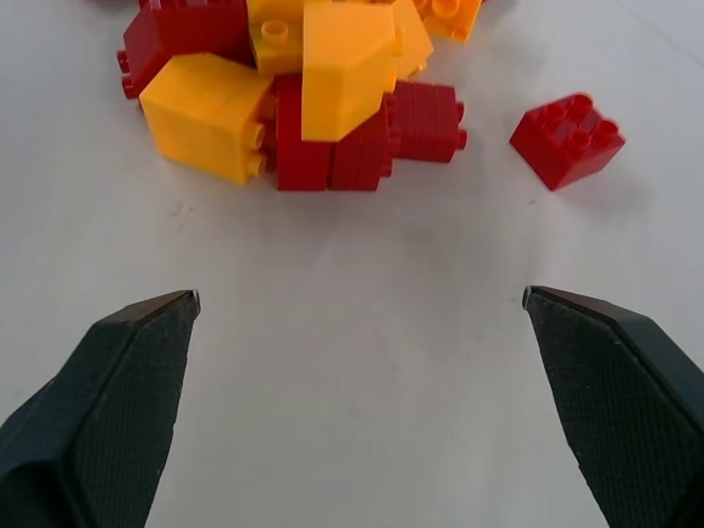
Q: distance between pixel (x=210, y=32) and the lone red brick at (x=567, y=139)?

5.5 in

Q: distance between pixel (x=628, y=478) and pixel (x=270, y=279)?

4.8 in

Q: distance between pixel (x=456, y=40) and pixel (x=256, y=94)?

4.8 in

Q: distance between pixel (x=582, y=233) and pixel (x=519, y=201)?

1.1 in

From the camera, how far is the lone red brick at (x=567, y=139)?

7.4 in

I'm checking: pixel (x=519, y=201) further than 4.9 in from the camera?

Yes

